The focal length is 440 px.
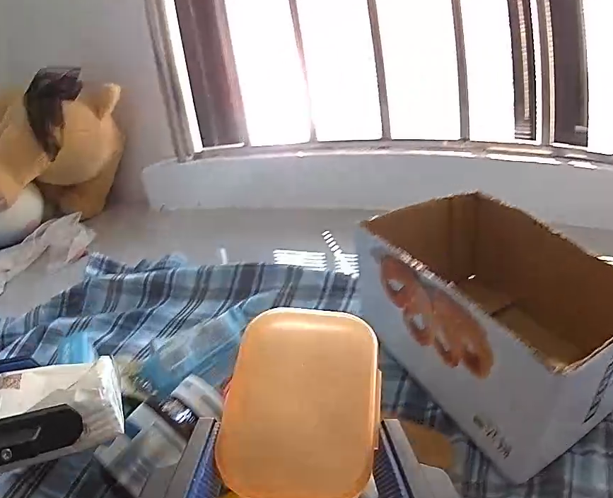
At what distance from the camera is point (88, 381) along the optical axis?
0.592ft

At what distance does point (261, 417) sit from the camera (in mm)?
108

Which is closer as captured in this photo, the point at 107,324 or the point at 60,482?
the point at 60,482

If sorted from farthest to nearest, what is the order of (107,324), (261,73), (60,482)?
(261,73)
(107,324)
(60,482)

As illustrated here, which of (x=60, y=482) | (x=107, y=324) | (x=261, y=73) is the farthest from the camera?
(x=261, y=73)

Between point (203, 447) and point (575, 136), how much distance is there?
639 millimetres

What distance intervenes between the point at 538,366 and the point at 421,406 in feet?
0.409

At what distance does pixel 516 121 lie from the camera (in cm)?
58.7

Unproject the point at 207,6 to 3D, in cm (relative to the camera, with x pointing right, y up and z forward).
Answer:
(-16.3, 42.6, 65.6)

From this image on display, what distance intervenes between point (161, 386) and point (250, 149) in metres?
0.520

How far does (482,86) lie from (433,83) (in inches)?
2.81

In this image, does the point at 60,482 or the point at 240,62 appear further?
the point at 240,62

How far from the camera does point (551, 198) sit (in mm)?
530

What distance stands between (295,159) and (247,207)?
0.411ft

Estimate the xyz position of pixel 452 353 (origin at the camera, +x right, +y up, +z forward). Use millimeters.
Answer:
(88, -60, 245)

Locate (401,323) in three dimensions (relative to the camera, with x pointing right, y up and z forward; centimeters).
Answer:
(6.8, -5.2, 30.1)

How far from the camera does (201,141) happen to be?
31.19 inches

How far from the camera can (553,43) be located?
0.481 m

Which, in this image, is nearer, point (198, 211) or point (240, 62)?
point (240, 62)

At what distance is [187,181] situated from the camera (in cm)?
75.7

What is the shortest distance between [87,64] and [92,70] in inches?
0.82

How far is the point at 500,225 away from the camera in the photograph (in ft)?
1.162

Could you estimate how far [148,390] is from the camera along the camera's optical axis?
0.280m
